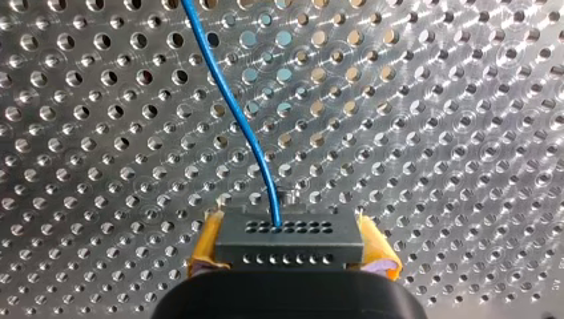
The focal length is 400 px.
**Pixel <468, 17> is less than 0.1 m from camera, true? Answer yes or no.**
No.

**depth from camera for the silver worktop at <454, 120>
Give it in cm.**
Roughly 24.7 cm from the viewpoint.

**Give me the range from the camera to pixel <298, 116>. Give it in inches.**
Estimated at 9.6 in.

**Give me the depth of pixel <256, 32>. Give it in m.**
Close to 0.223 m.

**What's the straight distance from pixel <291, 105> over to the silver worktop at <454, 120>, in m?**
0.100 m or so.

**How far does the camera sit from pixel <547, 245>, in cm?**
Estimated at 28.7 cm.

